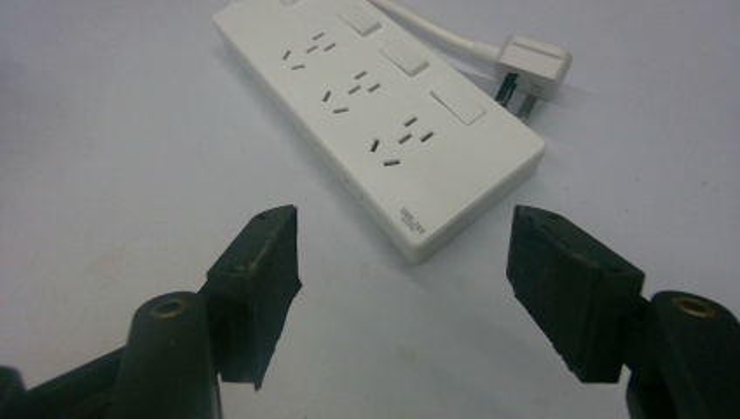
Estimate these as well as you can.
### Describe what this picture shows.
A white power strip with its cord and plug lies on a pale surface in front of the open dark jaws of a gripper.

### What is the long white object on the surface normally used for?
It is used to power several electrical devices from one wall outlet.

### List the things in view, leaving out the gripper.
Power strip, cord, plug, pale surface

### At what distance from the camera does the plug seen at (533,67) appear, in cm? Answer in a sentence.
The plug seen at (533,67) sits about 19.5 centimeters away.

